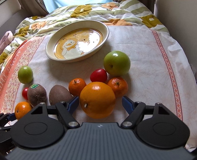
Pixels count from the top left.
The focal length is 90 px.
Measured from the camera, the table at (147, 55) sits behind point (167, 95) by 62 mm.
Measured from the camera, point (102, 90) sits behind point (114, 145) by 95 mm.
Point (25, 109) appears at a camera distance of 143 mm.
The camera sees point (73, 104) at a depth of 113 mm.
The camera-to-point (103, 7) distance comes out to 718 mm.
